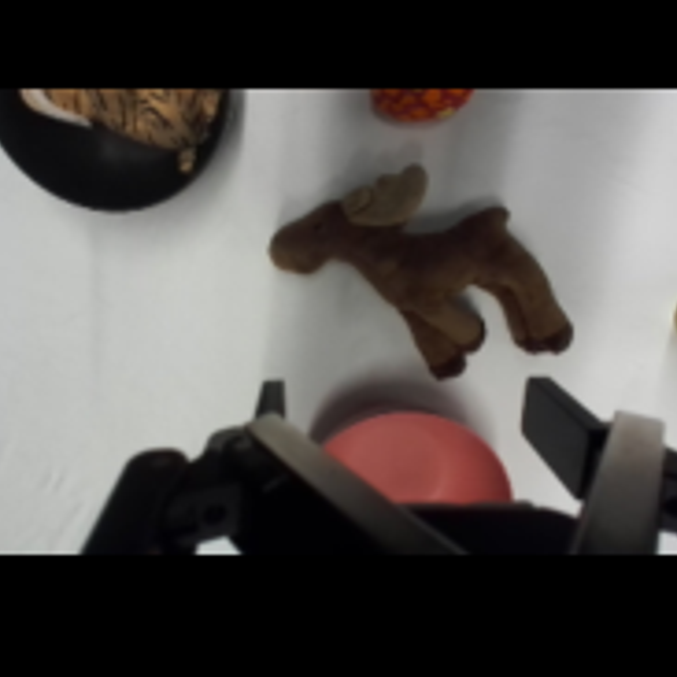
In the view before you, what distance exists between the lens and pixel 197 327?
1.289 ft

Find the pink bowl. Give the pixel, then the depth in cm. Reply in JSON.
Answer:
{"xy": [416, 464], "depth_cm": 42.3}

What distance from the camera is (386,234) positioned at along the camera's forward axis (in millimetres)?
331

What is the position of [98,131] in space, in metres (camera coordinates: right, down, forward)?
(-0.190, -0.164, 0.340)

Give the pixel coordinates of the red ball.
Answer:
(419, 101)

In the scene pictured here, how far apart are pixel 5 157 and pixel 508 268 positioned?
41.4cm

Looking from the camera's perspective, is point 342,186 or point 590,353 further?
point 590,353

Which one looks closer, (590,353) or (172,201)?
(172,201)

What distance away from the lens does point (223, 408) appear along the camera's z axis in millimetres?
414

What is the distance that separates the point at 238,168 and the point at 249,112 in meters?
0.043

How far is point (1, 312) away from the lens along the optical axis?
38.8 cm

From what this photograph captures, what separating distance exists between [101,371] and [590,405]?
44.4 centimetres

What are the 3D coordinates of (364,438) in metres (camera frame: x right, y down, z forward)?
(0.023, 0.091, 0.410)

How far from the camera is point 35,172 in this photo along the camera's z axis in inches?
11.93

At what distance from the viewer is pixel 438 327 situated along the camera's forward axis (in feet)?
1.168

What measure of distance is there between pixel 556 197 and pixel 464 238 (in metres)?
0.094

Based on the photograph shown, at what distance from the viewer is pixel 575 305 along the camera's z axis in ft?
1.280

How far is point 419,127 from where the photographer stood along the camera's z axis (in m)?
0.352

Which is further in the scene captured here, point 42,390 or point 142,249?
point 42,390
